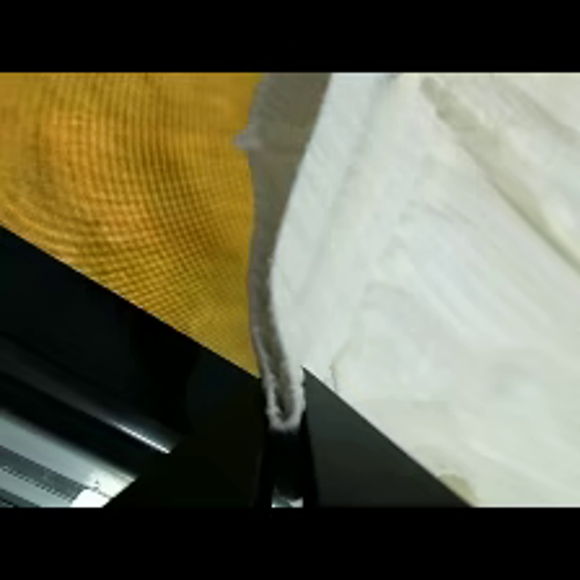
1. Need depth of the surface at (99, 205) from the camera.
24.9 centimetres
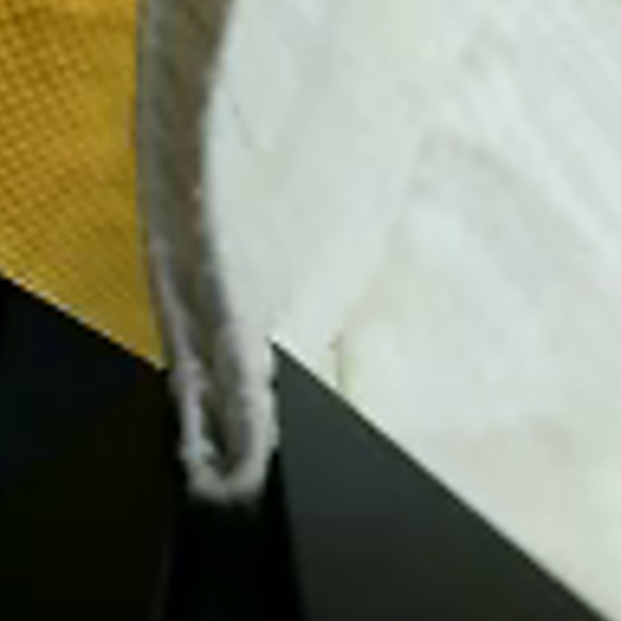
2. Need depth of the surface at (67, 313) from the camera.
27.2 centimetres
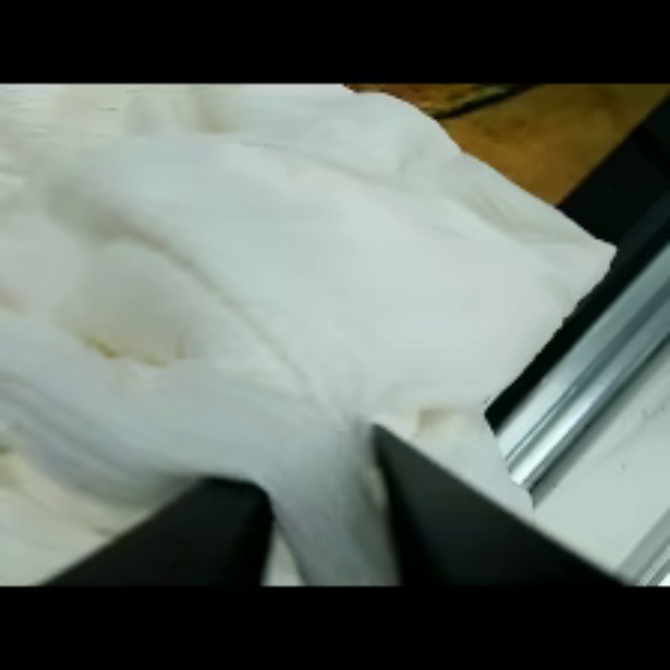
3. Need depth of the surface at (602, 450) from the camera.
39.6 centimetres
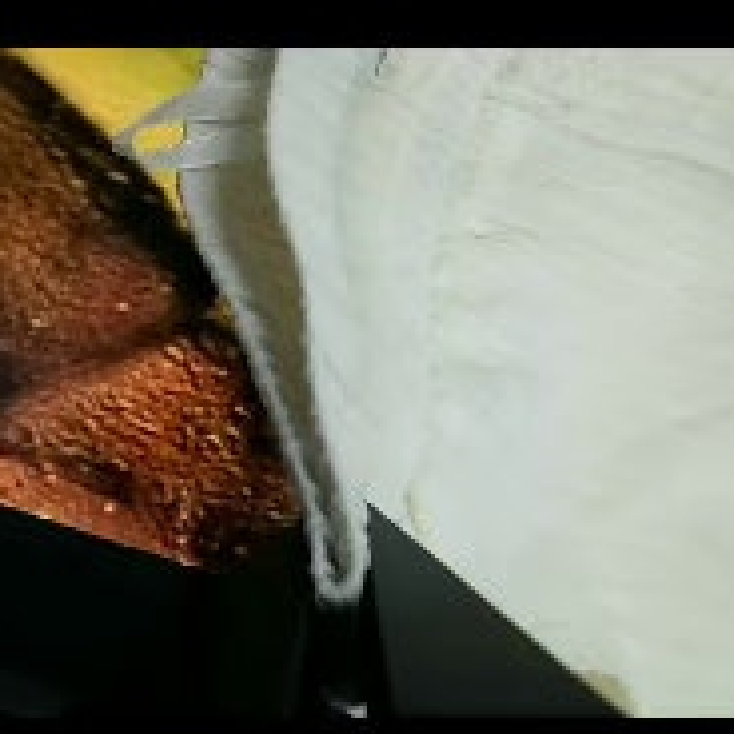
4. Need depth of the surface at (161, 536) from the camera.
24.3 centimetres
